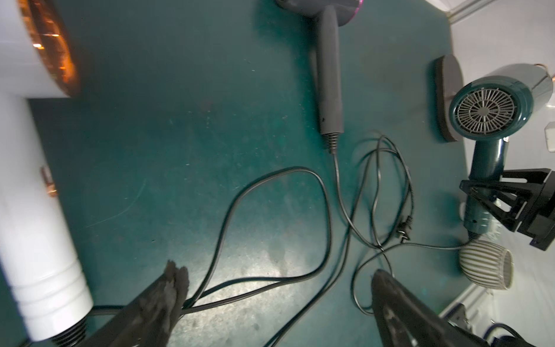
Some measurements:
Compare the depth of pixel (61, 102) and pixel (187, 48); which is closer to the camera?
pixel (61, 102)
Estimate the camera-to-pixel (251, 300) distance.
245 millimeters
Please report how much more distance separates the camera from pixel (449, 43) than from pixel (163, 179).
356 millimeters
